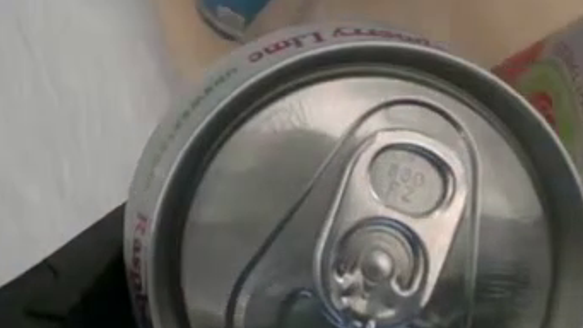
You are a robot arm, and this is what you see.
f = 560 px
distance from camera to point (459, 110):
7.6 centimeters
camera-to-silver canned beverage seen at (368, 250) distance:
7.1 centimeters
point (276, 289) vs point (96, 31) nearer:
point (276, 289)
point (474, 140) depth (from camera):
7.5 centimeters
